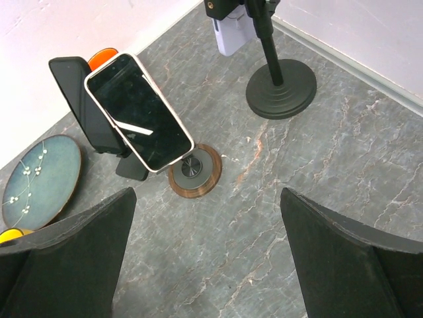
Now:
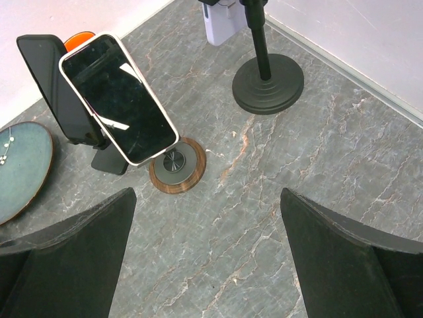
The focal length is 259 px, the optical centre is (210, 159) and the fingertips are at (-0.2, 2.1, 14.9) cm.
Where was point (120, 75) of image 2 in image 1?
[138, 89]
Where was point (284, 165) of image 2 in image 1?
[298, 169]
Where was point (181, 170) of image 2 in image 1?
[198, 175]
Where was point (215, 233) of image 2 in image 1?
[231, 235]
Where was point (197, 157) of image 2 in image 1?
[213, 162]
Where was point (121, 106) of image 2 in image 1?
[140, 118]
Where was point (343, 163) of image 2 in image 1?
[357, 165]
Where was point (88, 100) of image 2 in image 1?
[110, 113]
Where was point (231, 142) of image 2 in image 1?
[246, 147]
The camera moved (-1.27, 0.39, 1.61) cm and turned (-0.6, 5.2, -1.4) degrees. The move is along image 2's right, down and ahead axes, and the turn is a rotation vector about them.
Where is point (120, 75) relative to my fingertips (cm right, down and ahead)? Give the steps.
Same point in image 1: (138, 89)
Lens distortion: small
With the camera's turn undone = (138, 89) rotated by (0.6, -5.2, 1.4) degrees = (114, 82)
Parallax in y = 82 − 75 = 7 px, too small to triangulate
Depth ≈ 29.2 cm
Right of the camera = (x − centre x) × depth / focal length = (120 − 210) × 29.2 / 259 = -10.1 cm
Down from the camera = (y − centre y) × depth / focal length = (75 − 159) × 29.2 / 259 = -9.5 cm
Offset = (right, down, depth) − fingertips = (-10.1, -9.5, 29.2) − (-0.2, 2.1, 14.9) = (-9.9, -11.6, 14.3) cm
Between the fingers? no
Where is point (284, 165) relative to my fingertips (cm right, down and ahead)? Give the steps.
Same point in image 1: (298, 169)
Lens distortion: small
With the camera's turn undone = (298, 169) rotated by (0.6, -5.2, 1.4) degrees = (272, 168)
Parallax in x = 272 − 284 = -12 px
Pixels from centre = 272 − 210 = 62 px
Depth = (focal length × move right − pixels from centre × move ahead) / parallax = (259 × (-1.27) − 62 × 1.61) / (-12) = (-328.93 − 99.82) / (-12) = -428.75 / (-12) = 35.7 cm
Right of the camera = (x − centre x) × depth / focal length = (284 − 210) × 35.7 / 259 = 10.2 cm
Down from the camera = (y − centre y) × depth / focal length = (165 − 159) × 35.7 / 259 = 0.8 cm
Offset = (right, down, depth) − fingertips = (10.2, 0.8, 35.7) − (-0.2, 2.1, 14.9) = (10.4, -1.3, 20.8) cm
Between the fingers? no
